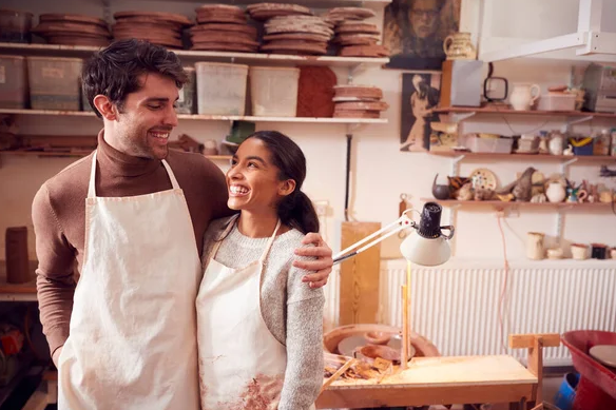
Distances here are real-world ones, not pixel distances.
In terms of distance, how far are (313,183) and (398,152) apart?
68 cm

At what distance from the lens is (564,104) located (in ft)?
12.0

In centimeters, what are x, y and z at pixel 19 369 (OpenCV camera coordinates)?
(-185, 106, 328)

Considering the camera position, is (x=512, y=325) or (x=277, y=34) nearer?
(x=277, y=34)

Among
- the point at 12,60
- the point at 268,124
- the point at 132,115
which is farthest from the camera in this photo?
the point at 268,124

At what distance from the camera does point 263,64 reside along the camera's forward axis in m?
3.44

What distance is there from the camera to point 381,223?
383 centimetres

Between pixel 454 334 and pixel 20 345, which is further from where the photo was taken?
pixel 454 334

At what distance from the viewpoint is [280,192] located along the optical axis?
149 centimetres

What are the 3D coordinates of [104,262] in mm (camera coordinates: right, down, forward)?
(-570, 163, 1434)

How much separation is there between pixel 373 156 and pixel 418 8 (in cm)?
110

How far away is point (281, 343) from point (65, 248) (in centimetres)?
72

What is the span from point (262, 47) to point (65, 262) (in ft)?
6.73

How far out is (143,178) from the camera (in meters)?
1.51

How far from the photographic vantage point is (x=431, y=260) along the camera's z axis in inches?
58.6

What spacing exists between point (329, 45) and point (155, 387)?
8.73 feet

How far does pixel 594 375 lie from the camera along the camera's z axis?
2850 mm

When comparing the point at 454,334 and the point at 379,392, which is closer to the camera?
the point at 379,392

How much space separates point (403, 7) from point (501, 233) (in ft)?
6.16

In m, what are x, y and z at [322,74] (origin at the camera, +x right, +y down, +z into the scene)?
(0.10, -0.90, 3.50)

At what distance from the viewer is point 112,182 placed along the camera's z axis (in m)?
1.48

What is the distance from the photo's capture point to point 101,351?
56.4 inches

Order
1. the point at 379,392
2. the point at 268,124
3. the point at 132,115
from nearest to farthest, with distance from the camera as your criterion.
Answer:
1. the point at 132,115
2. the point at 379,392
3. the point at 268,124
